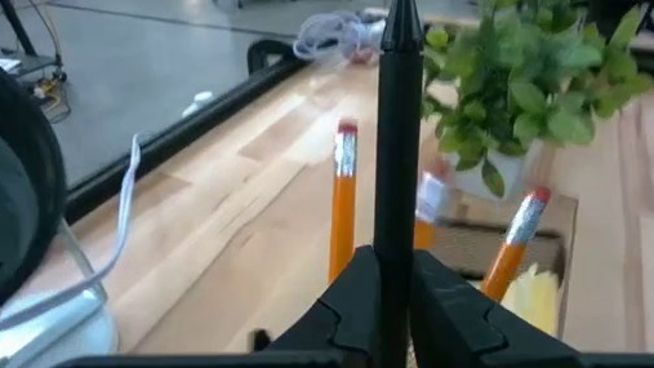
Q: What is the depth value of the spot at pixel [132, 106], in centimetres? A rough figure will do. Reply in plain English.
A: The photo places the spot at pixel [132, 106] at a depth of 235 cm.
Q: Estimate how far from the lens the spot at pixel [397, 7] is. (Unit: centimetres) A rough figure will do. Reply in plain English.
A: The distance between the camera and the spot at pixel [397, 7] comes out to 9 cm.
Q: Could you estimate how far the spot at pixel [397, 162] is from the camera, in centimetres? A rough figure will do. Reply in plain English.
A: The z-distance from the camera to the spot at pixel [397, 162] is 9 cm.
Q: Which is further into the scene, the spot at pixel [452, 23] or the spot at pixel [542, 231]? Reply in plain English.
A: Between the spot at pixel [542, 231] and the spot at pixel [452, 23], the one that lies farther from the camera is the spot at pixel [452, 23].
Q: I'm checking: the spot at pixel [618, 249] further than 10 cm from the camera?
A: yes
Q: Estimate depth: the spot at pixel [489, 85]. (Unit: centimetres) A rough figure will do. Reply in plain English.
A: Looking through the camera, the spot at pixel [489, 85] is about 26 cm away.
